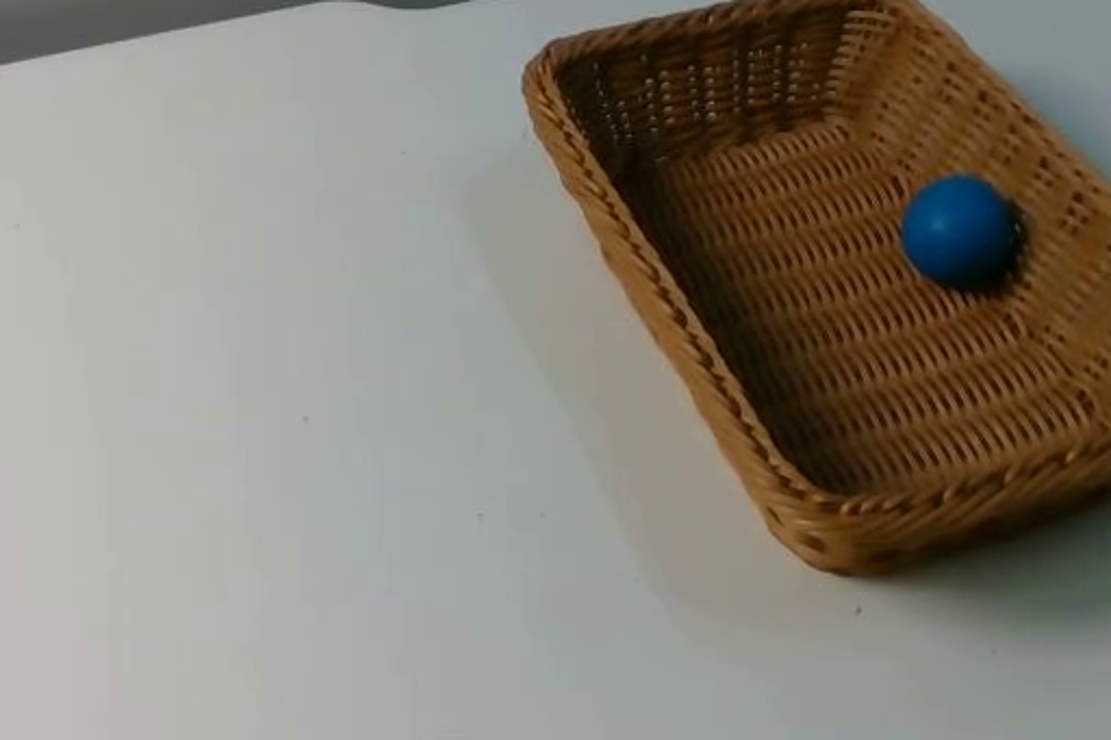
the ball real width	5.3cm.
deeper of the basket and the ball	The ball.
